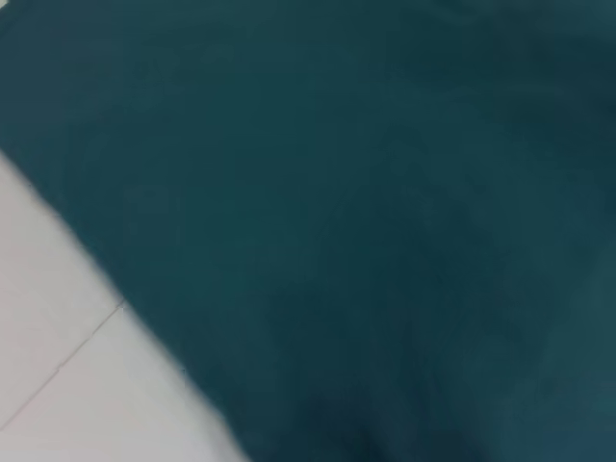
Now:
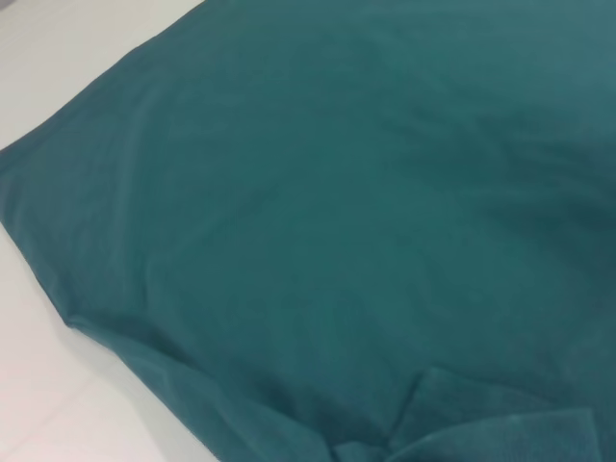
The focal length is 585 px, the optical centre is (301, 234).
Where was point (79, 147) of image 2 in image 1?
[53, 39]
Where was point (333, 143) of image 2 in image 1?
[345, 32]
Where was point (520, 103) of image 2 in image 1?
out of view
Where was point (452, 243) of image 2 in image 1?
[482, 135]
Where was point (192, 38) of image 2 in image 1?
out of view
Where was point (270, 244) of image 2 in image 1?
[297, 144]
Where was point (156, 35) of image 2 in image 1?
out of view
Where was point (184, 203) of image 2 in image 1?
[193, 102]
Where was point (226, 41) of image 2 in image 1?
out of view
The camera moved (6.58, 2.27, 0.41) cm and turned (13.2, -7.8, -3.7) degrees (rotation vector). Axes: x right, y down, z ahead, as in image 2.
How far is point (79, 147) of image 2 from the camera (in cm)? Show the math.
In image 1: (53, 39)
Lens distortion: small
With the camera's turn undone = (53, 39) rotated by (-13.2, 7.8, 3.7) degrees = (160, 174)
Disparity in x = 160 - 79 = 81 px
Pixels from centre = 160 - 301 = -141 px
Depth = (focal length * move right - pixels from centre * move ahead) / disparity = (585 * 6.58 - (-141) * 0.41) / 81 = (3849.3 - (-57.81)) / 81 = 3907.11 / 81 = 48.2 cm
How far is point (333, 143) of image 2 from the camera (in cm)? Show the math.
In image 1: (345, 32)
Lens distortion: small
With the camera's turn undone = (345, 32) rotated by (-13.2, 7.8, 3.7) degrees = (431, 177)
Disparity in x = 431 - 333 = 98 px
Pixels from centre = 431 - 301 = 130 px
Depth = (focal length * move right - pixels from centre * move ahead) / disparity = (585 * 6.58 - 130 * 0.41) / 98 = (3849.3 - 53.3) / 98 = 3796 / 98 = 38.7 cm
